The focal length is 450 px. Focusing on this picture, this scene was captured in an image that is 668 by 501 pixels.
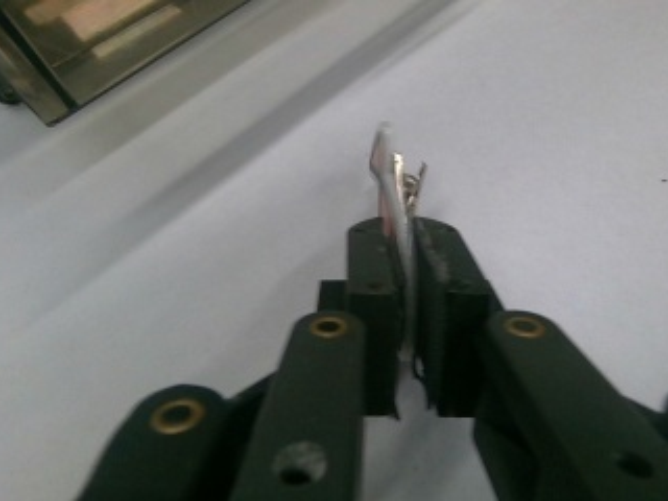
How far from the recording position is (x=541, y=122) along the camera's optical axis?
135mm

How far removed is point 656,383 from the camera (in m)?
0.095

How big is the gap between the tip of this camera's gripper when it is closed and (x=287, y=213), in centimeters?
3.6

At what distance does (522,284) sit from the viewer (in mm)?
110

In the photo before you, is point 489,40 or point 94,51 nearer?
point 94,51

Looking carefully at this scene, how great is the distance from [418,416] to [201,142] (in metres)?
0.106

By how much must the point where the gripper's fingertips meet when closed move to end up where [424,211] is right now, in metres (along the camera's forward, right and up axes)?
(0.012, 0.010, 0.013)

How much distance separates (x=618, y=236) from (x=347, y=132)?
3.24 inches

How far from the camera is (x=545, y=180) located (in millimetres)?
125

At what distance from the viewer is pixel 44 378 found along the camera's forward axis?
11.3cm

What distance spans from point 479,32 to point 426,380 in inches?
5.18

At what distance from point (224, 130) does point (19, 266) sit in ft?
0.233

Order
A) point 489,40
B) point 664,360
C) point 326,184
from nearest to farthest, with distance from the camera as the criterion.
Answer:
1. point 664,360
2. point 326,184
3. point 489,40

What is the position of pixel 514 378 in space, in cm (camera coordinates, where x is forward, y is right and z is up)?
(6.0, 2.5, -1.7)

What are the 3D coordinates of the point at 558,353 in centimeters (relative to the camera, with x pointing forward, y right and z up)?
(6.3, 3.2, -1.5)

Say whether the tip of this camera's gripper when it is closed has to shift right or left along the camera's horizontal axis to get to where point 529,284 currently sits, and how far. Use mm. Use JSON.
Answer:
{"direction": "right", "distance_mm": 34}

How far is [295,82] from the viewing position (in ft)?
0.515

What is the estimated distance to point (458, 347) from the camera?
0.076 meters

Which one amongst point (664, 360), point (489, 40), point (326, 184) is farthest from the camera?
point (489, 40)

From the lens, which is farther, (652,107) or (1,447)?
(652,107)

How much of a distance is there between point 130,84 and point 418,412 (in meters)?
0.149

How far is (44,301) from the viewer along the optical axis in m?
0.124

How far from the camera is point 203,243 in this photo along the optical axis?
0.419 ft

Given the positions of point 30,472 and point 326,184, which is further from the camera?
point 326,184

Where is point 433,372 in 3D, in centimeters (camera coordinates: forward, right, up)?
(8.1, 1.8, -2.2)

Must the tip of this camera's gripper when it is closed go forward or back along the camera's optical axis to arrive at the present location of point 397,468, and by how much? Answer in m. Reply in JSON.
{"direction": "back", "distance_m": 0.018}

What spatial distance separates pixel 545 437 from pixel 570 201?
0.087 metres
